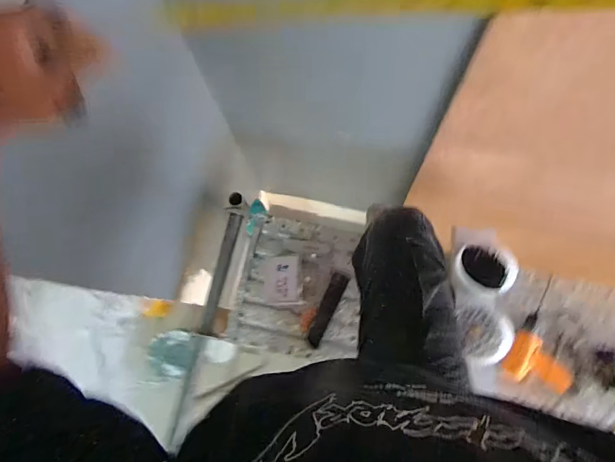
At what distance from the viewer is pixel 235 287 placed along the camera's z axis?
1.255 metres

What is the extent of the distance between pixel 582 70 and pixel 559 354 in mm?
772

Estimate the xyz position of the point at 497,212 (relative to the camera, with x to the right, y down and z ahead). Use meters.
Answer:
(0.606, -0.057, 1.224)

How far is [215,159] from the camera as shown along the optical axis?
1325mm

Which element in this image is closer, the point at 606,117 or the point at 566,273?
the point at 606,117

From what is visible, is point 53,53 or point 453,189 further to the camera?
point 453,189

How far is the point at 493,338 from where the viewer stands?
1.032m

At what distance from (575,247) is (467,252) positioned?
0.473 metres

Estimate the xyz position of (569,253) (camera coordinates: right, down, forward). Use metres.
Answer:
(0.867, 0.076, 1.254)

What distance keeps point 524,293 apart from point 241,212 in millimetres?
871

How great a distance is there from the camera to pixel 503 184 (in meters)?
1.111

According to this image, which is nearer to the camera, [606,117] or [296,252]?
[606,117]

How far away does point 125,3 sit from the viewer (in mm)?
673

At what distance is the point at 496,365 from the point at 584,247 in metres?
0.551

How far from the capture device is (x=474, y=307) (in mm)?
1051

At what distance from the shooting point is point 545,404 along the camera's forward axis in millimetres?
1017

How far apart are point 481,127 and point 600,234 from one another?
26.02 inches

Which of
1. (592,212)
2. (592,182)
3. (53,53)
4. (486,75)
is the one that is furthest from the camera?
(592,212)

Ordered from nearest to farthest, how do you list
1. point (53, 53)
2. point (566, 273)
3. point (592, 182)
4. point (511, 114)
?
point (53, 53) < point (511, 114) < point (592, 182) < point (566, 273)

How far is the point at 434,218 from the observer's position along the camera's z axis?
132.2cm

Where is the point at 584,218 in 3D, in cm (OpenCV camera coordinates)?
(84.8, -3.7, 115.5)

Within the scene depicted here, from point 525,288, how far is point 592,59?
2.159ft

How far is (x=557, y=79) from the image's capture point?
714 mm
